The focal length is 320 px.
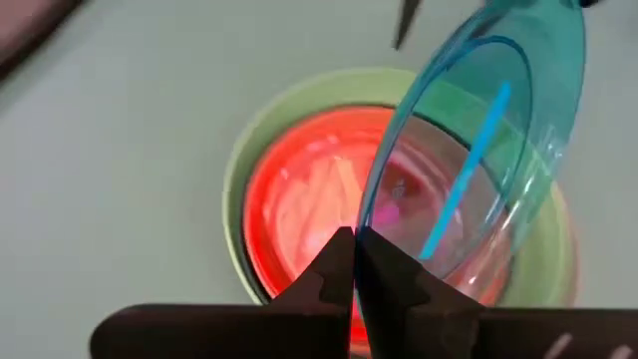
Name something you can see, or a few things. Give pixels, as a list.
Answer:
- tilted cyan plate (478,150)

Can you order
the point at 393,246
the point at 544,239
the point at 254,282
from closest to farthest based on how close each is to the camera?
the point at 393,246, the point at 254,282, the point at 544,239

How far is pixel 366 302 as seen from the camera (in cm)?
8.7

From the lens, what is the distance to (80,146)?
0.284 meters

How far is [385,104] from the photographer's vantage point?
29.4 centimetres

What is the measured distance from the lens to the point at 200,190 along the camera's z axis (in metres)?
0.271

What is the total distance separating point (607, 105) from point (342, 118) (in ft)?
0.986

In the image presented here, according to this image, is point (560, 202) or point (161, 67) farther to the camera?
point (161, 67)

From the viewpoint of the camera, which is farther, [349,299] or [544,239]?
[544,239]

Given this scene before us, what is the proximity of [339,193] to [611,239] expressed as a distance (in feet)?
0.771

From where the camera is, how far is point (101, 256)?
0.790ft

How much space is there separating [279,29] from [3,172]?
0.959 feet

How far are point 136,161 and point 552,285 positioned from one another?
337 millimetres

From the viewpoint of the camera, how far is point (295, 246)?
0.231 m

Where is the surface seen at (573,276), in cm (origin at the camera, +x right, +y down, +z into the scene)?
(17.4, 6.5, 22.0)

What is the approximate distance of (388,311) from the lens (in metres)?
0.069

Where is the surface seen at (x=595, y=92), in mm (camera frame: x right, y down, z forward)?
(300, -100, 350)

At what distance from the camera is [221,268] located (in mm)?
241
